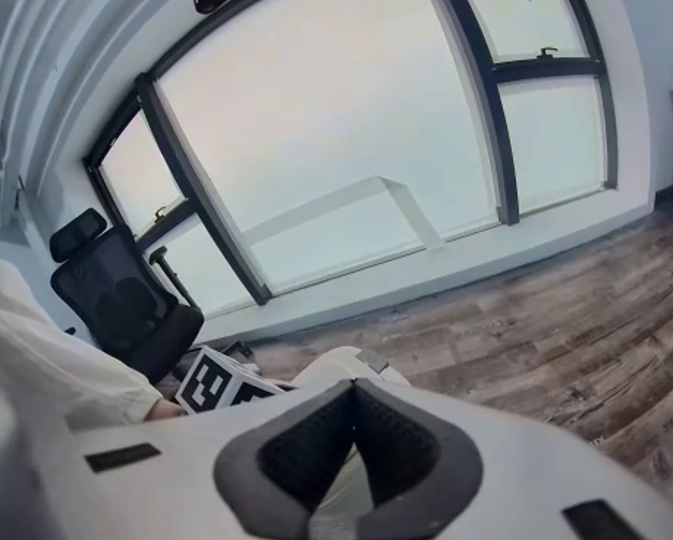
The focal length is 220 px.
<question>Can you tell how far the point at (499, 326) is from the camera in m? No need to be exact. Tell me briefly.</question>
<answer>Somewhere near 0.7 meters.</answer>
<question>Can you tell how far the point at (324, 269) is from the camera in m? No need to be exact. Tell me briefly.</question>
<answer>Somewhere near 1.4 meters.</answer>
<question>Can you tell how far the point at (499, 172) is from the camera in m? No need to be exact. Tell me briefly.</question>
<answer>Somewhere near 0.9 meters.</answer>
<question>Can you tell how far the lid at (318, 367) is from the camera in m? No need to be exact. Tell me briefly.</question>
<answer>Somewhere near 0.4 meters.</answer>
